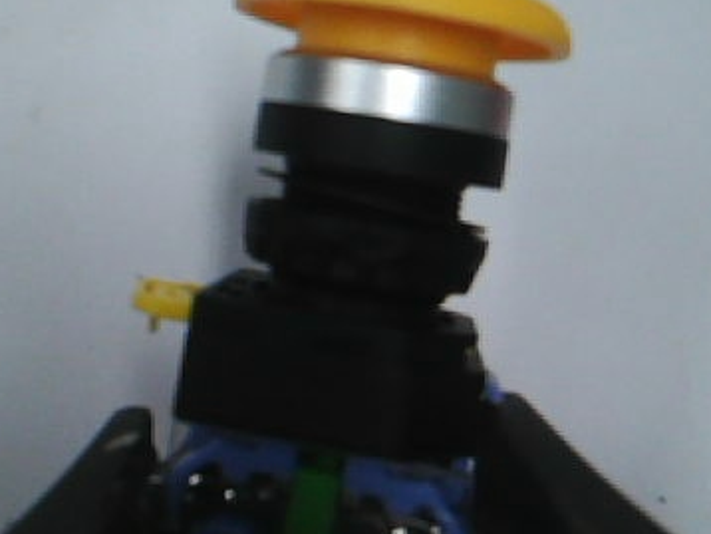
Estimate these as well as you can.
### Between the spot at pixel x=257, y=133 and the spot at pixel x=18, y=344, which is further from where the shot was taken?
The spot at pixel x=18, y=344.

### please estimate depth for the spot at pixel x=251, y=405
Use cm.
Approx. 10.0 centimetres.

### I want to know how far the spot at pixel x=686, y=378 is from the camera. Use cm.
Approx. 19.6 centimetres.

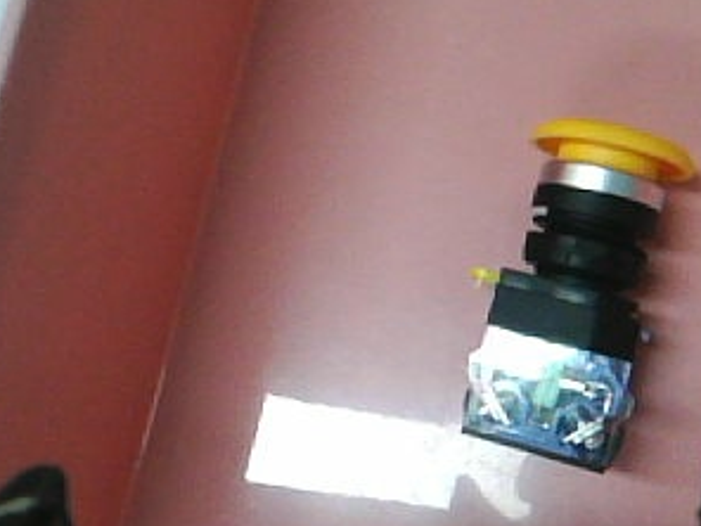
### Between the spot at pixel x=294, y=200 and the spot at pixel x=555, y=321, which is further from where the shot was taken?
The spot at pixel x=294, y=200.

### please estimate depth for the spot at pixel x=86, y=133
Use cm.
Approx. 24.6 centimetres.

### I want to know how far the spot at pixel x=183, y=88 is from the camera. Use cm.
Approx. 28.6 centimetres.

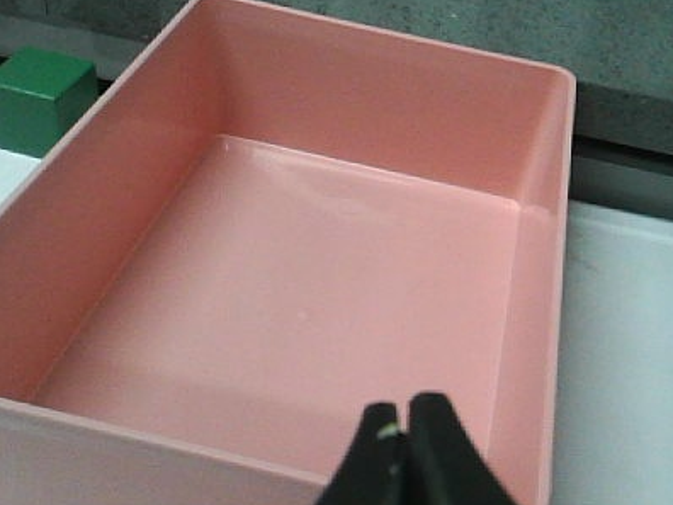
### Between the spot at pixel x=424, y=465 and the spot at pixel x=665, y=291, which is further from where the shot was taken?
The spot at pixel x=665, y=291.

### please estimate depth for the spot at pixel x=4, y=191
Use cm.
Approx. 52.7 centimetres.

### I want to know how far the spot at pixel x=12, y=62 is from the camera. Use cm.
Approx. 54.3 centimetres.

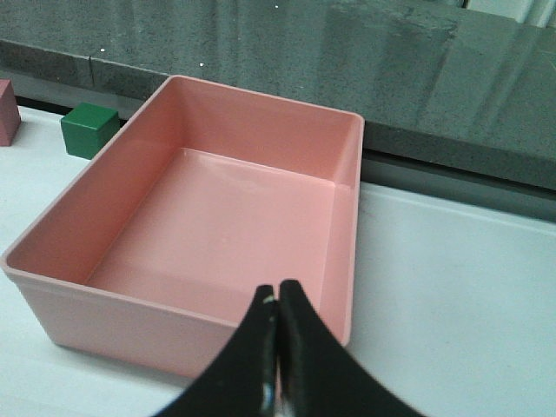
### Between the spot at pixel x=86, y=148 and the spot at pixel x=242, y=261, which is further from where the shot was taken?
The spot at pixel x=86, y=148.

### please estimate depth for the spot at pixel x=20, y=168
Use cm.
Approx. 50.7 centimetres.

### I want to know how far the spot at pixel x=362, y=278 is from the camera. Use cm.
Approx. 45.5 centimetres.

